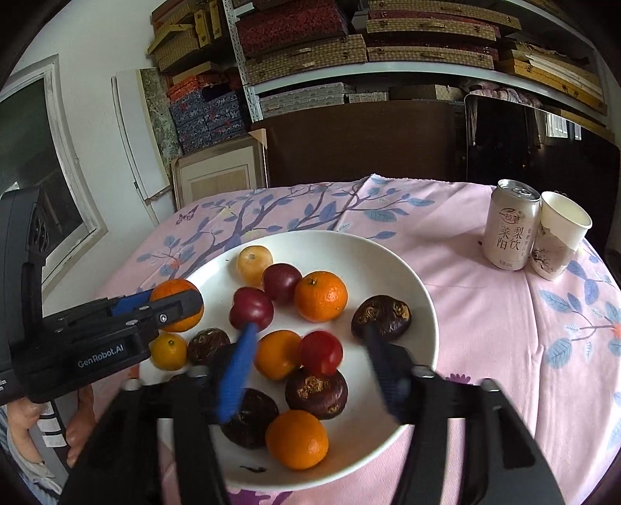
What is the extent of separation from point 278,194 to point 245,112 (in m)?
0.893

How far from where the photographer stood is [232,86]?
100.2cm

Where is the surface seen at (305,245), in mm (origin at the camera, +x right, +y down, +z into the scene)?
(-8, -22, 270)

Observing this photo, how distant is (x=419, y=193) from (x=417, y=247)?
0.147 metres

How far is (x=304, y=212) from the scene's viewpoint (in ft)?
1.236

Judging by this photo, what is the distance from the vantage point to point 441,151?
775 mm

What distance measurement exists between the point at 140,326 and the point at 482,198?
1.525 ft

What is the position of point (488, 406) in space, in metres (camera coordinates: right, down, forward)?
(0.057, 0.046, 0.051)

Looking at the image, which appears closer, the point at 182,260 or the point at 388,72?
the point at 182,260

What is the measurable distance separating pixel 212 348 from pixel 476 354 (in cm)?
21.6

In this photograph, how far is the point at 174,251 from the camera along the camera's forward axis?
1.250ft

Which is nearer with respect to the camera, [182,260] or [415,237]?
[415,237]

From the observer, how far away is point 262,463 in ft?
0.358

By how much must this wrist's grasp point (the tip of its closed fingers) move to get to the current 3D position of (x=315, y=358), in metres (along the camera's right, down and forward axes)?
(0.001, 0.020, 0.009)

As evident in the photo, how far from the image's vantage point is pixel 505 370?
0.424 ft

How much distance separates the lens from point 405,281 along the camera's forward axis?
19.3 cm

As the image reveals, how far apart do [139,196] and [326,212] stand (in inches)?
49.56

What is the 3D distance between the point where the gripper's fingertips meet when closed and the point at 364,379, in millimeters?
66

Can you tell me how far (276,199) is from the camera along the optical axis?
43.7 cm

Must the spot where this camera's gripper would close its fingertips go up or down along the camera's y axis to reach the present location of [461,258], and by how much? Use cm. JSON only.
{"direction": "up", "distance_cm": 4.5}

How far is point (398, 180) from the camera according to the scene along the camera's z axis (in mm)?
419

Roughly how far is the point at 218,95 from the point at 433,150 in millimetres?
1202

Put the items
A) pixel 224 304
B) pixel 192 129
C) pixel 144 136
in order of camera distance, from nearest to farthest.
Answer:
pixel 224 304 < pixel 144 136 < pixel 192 129

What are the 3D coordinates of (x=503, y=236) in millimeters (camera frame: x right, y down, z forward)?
(200, -30, 190)

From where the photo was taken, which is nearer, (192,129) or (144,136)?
(144,136)

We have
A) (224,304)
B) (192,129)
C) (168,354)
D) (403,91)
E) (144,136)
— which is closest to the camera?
(168,354)

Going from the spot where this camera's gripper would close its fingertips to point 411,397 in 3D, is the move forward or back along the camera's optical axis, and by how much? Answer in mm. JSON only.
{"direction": "back", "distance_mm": 61}
